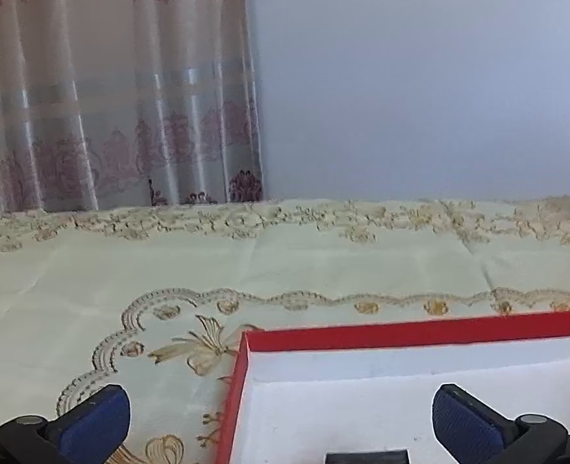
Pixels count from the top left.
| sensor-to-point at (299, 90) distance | 1214mm |
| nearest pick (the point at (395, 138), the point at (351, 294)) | the point at (351, 294) |
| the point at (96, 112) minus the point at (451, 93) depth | -152mm |
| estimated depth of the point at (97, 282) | 414mm |
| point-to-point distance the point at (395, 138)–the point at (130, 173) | 621mm |
